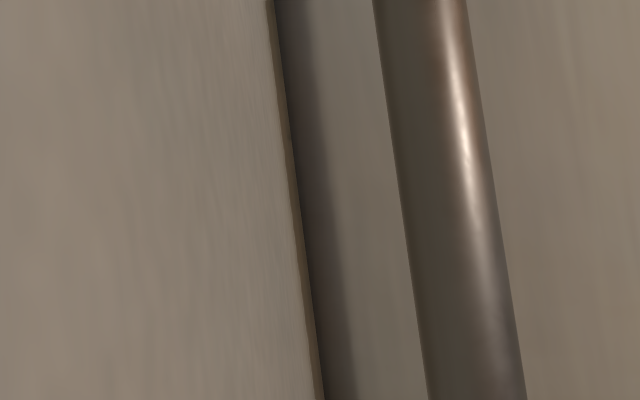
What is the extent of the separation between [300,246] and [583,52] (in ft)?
1.50

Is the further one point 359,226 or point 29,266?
point 359,226

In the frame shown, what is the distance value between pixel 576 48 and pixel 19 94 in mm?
650

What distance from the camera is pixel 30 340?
9.9 cm

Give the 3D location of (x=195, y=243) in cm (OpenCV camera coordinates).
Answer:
(-6.0, 2.1, 20.5)

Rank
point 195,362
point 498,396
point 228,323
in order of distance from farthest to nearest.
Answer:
point 498,396 → point 228,323 → point 195,362

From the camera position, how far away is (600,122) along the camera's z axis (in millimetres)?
564

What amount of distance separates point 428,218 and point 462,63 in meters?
0.14

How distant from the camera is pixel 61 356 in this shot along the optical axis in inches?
4.27

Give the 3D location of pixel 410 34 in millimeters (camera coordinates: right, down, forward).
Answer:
(82, -150, 385)

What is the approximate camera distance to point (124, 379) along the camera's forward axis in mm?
134

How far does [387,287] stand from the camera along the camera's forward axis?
0.58 metres

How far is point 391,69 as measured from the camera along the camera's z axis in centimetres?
40.4

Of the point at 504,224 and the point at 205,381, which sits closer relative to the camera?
the point at 205,381

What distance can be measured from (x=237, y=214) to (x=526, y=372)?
47.8 centimetres

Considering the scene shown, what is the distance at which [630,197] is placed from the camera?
557mm

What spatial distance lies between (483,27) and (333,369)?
511 millimetres

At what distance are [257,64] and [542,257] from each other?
437 millimetres

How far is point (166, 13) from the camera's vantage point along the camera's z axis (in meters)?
0.21

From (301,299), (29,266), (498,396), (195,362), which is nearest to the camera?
(29,266)

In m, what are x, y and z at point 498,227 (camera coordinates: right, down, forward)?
(0.161, 0.025, 0.384)

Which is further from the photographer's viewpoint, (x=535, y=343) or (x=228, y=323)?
(x=535, y=343)

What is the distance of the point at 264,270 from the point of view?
1.106 ft
